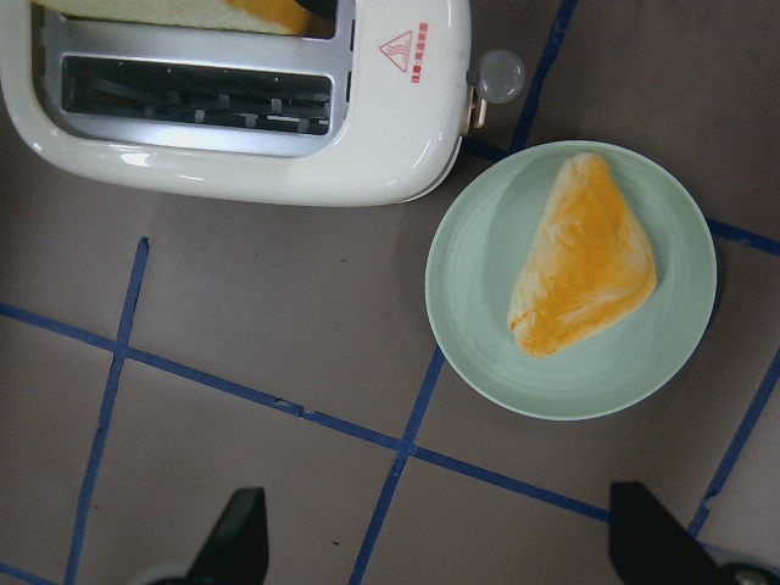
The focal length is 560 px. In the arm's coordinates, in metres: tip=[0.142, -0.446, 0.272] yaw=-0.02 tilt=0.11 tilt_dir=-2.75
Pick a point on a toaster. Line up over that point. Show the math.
Toaster: pixel (244, 110)
Where the gripper would land: (443, 325)
Offset right in the picture ≈ -0.100 m
Offset up in the picture ≈ 0.135 m
Picture right, in the arm's axes = (cos(yaw), sin(yaw)) = (cos(-0.02), sin(-0.02)) = (1.000, -0.020)
Picture up, in the arm's axes = (-sin(yaw), cos(yaw)) = (0.020, 1.000)
Move = offset right × picture right + offset up × picture up = -0.100 × (1.000, -0.020) + 0.135 × (0.020, 1.000) = (-0.097, 0.137) m
Target = tip + move = (0.142, -0.446) + (-0.097, 0.137) = (0.045, -0.309) m
Length of the move = √((-0.097)² + 0.137²) = 0.168 m
Lined up already (within 0.02 m)? 0.168 ≥ 0.02, so no
